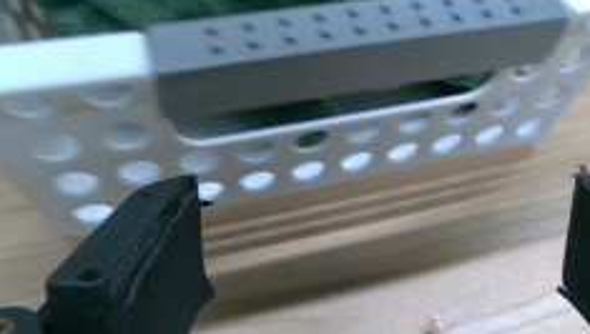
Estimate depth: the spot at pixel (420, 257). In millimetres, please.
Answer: 156 millimetres
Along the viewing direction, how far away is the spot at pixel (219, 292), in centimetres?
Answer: 14.9 centimetres
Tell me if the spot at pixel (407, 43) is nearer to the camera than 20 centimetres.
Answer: Yes
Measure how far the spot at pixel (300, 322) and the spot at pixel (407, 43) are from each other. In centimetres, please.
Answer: 8.0 centimetres
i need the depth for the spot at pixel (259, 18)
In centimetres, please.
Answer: 9.8 centimetres
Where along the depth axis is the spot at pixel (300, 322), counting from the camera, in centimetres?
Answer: 14.5 centimetres
